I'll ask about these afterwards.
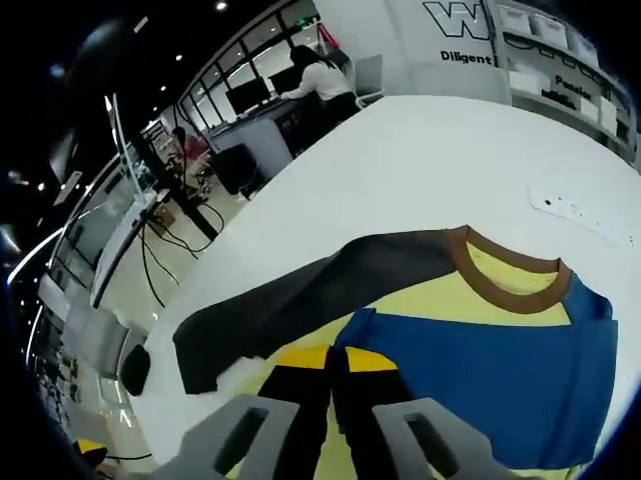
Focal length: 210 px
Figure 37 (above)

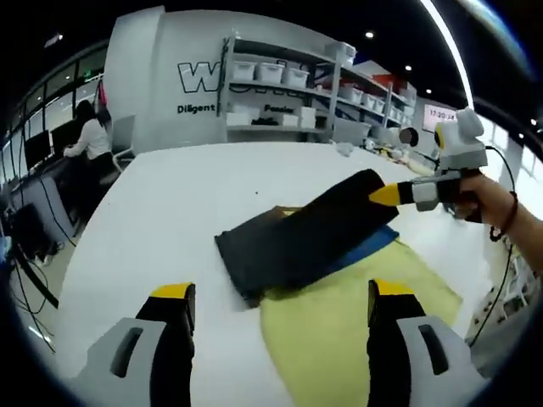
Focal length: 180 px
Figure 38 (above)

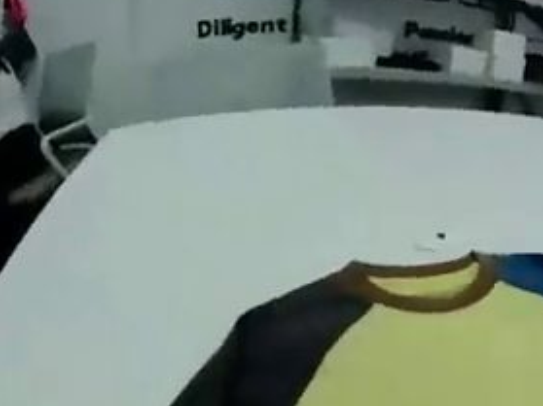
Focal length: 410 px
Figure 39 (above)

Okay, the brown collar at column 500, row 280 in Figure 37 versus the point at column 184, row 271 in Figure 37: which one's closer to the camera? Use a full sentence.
Of the point at column 184, row 271 in Figure 37 and the brown collar at column 500, row 280 in Figure 37, the one nearer the lens is the brown collar at column 500, row 280 in Figure 37.

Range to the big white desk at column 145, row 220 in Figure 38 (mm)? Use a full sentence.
The scene depth at the big white desk at column 145, row 220 in Figure 38 is 321 millimeters.

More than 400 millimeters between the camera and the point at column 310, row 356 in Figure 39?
no

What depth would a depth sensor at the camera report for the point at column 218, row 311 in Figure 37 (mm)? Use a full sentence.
Along the camera's viewing axis, the point at column 218, row 311 in Figure 37 is 202 millimeters out.

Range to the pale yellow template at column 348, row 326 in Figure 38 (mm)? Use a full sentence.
Measured from the camera, the pale yellow template at column 348, row 326 in Figure 38 is 183 millimeters away.

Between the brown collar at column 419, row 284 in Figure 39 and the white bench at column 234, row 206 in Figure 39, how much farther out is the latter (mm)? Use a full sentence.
With the brown collar at column 419, row 284 in Figure 39 set to zero depth, the white bench at column 234, row 206 in Figure 39 sits at 160 millimeters.

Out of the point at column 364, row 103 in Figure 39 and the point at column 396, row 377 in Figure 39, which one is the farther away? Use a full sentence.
Of the point at column 364, row 103 in Figure 39 and the point at column 396, row 377 in Figure 39, the one farther from the camera is the point at column 364, row 103 in Figure 39.

